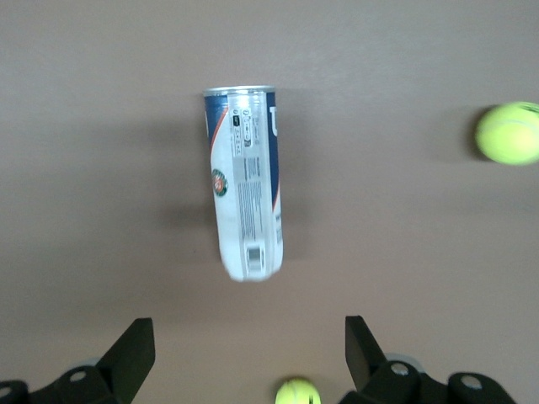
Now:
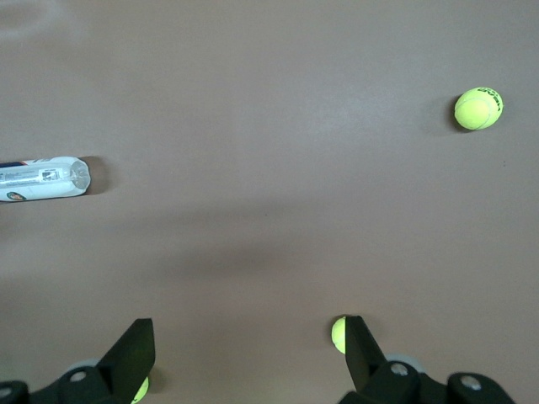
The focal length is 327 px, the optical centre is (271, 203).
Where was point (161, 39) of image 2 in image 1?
out of view
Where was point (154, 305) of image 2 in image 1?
[37, 356]
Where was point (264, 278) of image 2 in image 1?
[189, 330]
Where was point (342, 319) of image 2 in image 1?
[288, 387]
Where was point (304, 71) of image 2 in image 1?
[257, 46]
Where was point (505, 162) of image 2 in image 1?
[524, 206]
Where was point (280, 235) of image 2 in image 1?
[212, 279]
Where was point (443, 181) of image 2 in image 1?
[439, 225]
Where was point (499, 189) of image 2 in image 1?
[509, 241]
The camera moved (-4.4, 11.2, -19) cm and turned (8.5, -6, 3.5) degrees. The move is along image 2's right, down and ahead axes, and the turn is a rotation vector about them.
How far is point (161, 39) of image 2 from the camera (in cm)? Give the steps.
In image 1: out of view, so can't triangulate
Estimated depth ~ 58.5 cm
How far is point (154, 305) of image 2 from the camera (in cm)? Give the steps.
In image 1: (37, 356)
Lens distortion: small
With the camera's turn undone = (37, 356) rotated by (-8.5, 6, -3.5) degrees = (79, 421)
Shift in y = 421 - 305 = 116 px
Pixels from centre = 421 - 203 = 218 px
Depth = (focal length * move down - pixels from centre * move ahead) / shift = (327 * 11.2 - 218 * (-19)) / 116 = (3662.4 - (-4142)) / 116 = 7804.4 / 116 = 67.3 cm
